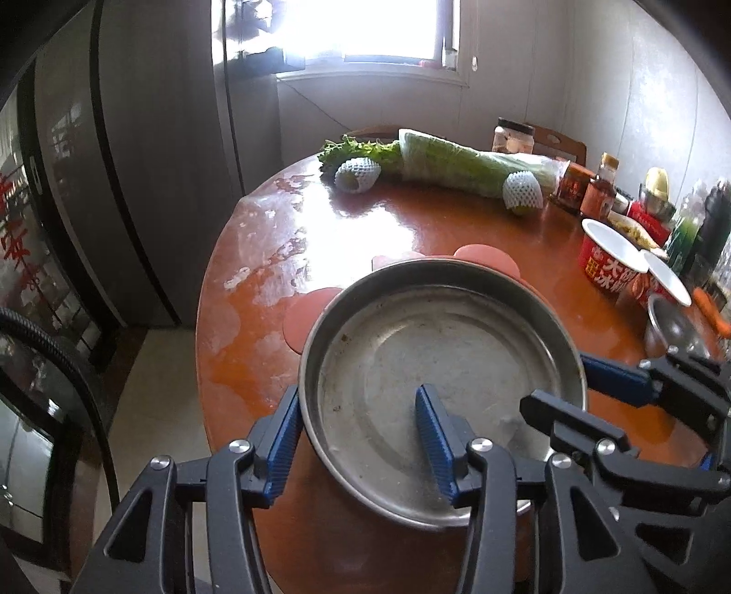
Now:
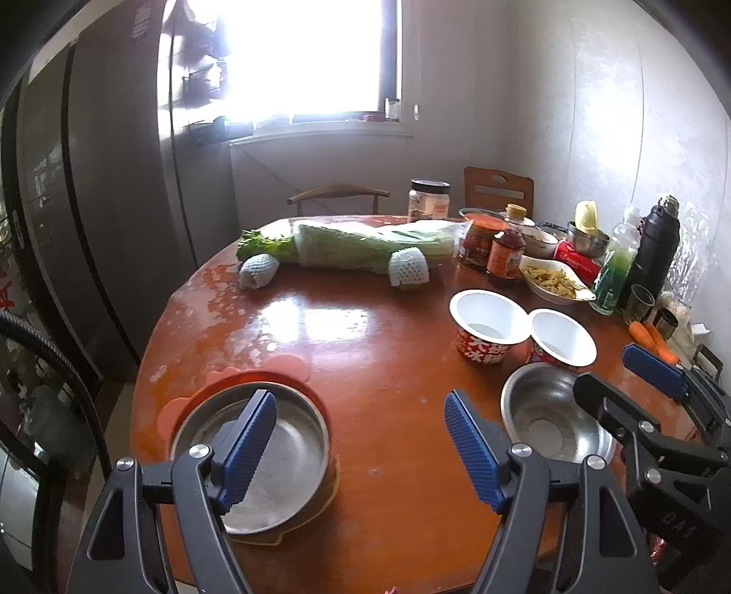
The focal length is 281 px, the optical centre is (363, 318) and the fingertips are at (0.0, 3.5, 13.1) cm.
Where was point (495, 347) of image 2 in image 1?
[626, 273]
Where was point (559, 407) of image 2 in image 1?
[677, 341]
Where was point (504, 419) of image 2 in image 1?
[660, 334]
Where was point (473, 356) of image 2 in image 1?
[603, 281]
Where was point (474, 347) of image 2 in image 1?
[607, 272]
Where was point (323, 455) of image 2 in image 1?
[558, 355]
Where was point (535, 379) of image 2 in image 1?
[661, 309]
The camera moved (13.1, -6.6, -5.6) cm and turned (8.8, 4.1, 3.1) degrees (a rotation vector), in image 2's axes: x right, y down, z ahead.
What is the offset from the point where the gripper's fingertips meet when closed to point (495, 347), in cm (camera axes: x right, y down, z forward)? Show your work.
Same point in image 1: (626, 273)
Lens distortion: too large to triangulate
Depth ≈ 29.1 cm
Right of the camera ≈ 14.9 cm
Down from the camera ≈ 3.2 cm
Offset = (right, down, depth) - fingertips = (14.9, 3.2, 29.1) - (0.0, 3.5, 13.1) = (14.9, -0.3, 16.0) cm
Is that point where the fingertips would close? no
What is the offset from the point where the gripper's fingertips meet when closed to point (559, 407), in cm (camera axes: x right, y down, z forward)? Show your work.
Same point in image 1: (677, 341)
Lens distortion: too large to triangulate
Depth ≈ 25.3 cm
Right of the camera ≈ 22.6 cm
Down from the camera ≈ 10.3 cm
Offset = (right, down, depth) - fingertips = (22.6, 10.3, 25.3) - (0.0, 3.5, 13.1) = (22.6, 6.8, 12.2) cm
Is that point where the fingertips would close? no
